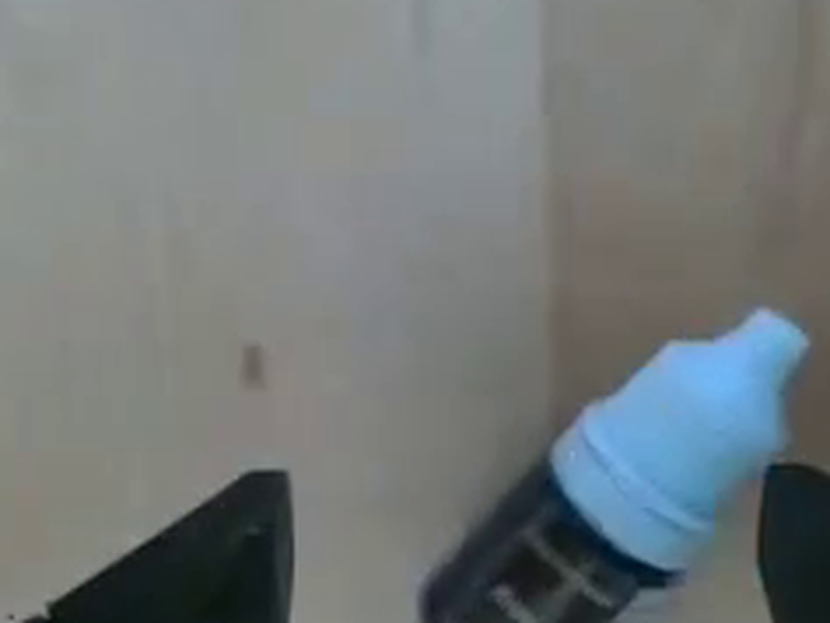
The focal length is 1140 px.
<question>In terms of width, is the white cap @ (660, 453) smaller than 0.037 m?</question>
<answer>Yes.</answer>
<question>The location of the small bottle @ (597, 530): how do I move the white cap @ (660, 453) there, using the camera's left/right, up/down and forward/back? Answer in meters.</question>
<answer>0.006 left, 0.008 down, 0.002 forward</answer>
